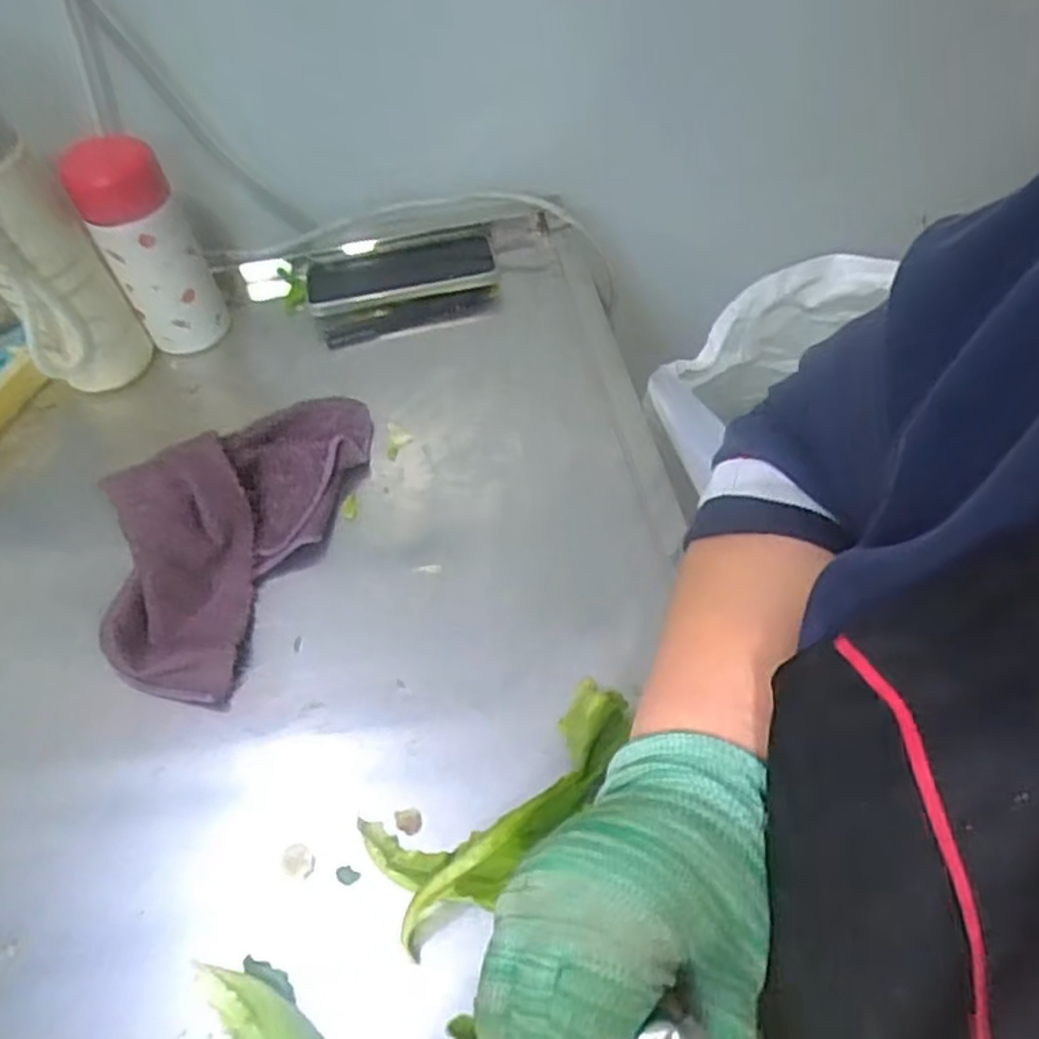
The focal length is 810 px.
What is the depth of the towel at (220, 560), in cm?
53.7
